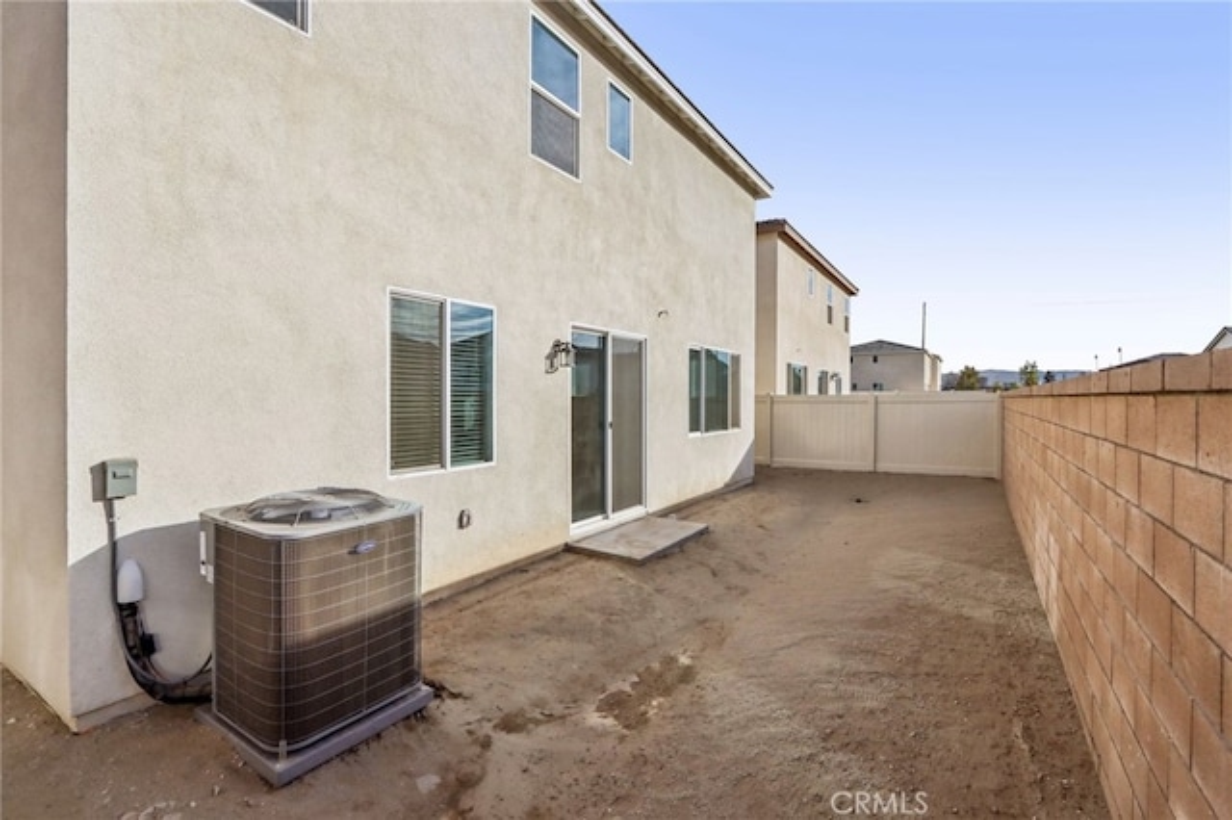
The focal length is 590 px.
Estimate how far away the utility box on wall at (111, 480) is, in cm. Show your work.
Edge pixels: (91, 480), (137, 480)
Real span ≈ 22.8 cm
Span in the image = 137 − 91 = 46 px
Depth = focal length × real span / span in the image = 590 × 22.8 / 46 = 292.4 cm
